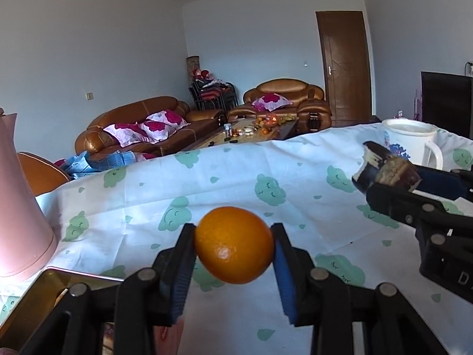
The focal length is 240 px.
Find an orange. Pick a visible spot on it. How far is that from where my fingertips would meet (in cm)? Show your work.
Where the fingertips would meet: pixel (232, 231), depth ≈ 13.1 cm
Orange: pixel (234, 243), depth ≈ 9.6 cm
Ahead = object depth - fingertip depth = 9.6 - 13.1 = -3.5 cm
Right of the fingertips ≈ 0.1 cm
Down from the fingertips ≈ -0.4 cm
Distance = sqrt(ahead^2 + right^2 + down^2) = sqrt((-3.5)^2 + 0.1^2 + (-0.4)^2) = 3.5 cm
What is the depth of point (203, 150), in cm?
39.3
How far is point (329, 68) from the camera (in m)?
3.618
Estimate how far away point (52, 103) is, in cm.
189.0
